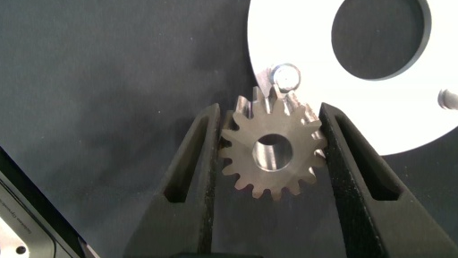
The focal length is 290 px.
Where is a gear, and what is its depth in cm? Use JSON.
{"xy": [286, 156], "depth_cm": 11.4}
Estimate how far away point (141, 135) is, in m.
0.18
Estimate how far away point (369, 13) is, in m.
0.15
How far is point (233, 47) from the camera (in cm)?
16.4
